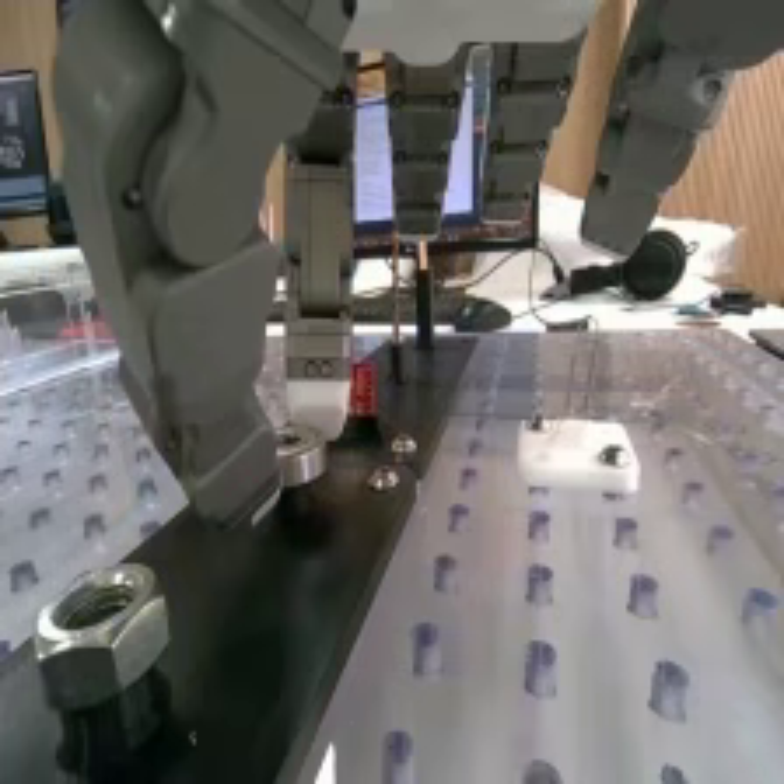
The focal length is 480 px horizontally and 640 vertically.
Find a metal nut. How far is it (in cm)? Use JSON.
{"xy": [110, 628], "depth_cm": 7.5}
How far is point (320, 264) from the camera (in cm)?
14.1
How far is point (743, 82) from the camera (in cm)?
201.1
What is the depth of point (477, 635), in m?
0.105
